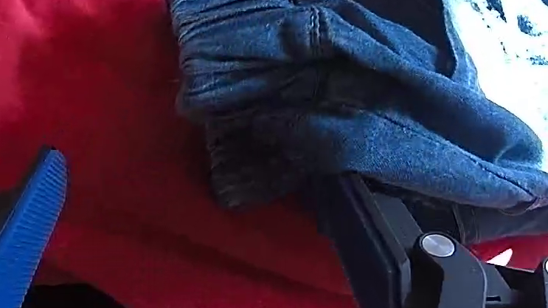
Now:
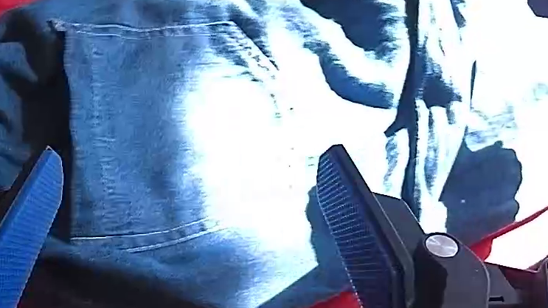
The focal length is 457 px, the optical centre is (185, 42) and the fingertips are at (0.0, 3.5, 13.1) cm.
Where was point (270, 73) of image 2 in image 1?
[499, 23]
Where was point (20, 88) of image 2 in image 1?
out of view
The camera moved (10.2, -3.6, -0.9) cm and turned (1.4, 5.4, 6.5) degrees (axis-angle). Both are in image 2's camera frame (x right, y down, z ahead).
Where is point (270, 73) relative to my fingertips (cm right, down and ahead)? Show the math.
In image 1: (499, 23)
Lens distortion: too large to triangulate
Estimated depth ≈ 21.8 cm
Right of the camera = (x - centre x) · depth / focal length = (270 - 185) · 21.8 / 457 = 4.1 cm
Down from the camera = (y - centre y) · depth / focal length = (73 - 42) · 21.8 / 457 = 1.5 cm
From the fingertips = (right, down, depth) - fingertips = (4.1, 1.5, 21.8) - (0.0, 3.5, 13.1) = (4.1, -2.0, 8.7) cm
Between the fingers? no
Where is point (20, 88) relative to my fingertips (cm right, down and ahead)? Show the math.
In image 1: out of view, so can't triangulate
Estimated depth ≈ 17.4 cm
Right of the camera ≈ -6.6 cm
Down from the camera ≈ 1.8 cm
From the fingertips = (right, down, depth) - fingertips = (-6.6, 1.8, 17.4) - (0.0, 3.5, 13.1) = (-6.6, -1.7, 4.3) cm
Between the fingers? no
